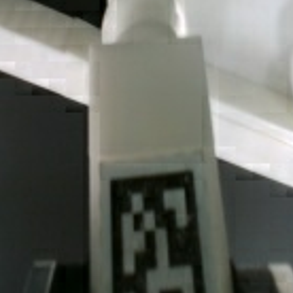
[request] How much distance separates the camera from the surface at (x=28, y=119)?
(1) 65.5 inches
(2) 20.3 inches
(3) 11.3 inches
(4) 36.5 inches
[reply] 3
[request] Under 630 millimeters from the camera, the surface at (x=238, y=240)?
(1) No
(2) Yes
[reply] 2
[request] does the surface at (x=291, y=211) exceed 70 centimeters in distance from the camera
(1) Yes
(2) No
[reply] 2
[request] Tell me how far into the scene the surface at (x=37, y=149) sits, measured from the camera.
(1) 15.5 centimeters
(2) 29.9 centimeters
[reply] 2
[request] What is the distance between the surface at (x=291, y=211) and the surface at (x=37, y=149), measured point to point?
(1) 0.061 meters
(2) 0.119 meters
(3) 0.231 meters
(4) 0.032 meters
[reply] 3
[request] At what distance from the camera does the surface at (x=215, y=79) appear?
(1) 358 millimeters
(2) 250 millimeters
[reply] 2
